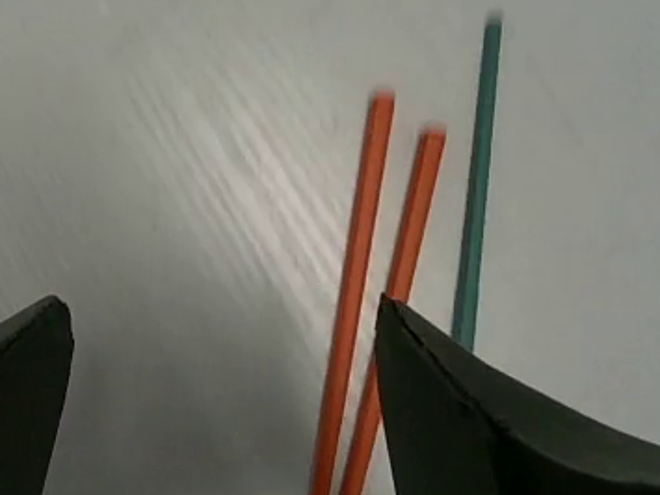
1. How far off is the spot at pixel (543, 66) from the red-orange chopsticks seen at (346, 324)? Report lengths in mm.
108 mm.
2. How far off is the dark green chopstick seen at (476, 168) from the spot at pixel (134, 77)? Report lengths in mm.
114 mm.
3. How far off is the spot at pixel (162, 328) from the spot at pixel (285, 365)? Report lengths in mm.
40 mm.
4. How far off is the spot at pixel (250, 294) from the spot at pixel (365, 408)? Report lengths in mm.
50 mm.
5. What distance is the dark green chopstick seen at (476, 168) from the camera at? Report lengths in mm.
242 mm.
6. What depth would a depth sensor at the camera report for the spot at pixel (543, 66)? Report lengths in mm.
249 mm.
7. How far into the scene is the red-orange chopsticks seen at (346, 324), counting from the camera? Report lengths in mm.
231 mm.
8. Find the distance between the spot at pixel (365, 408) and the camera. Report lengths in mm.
231 mm.
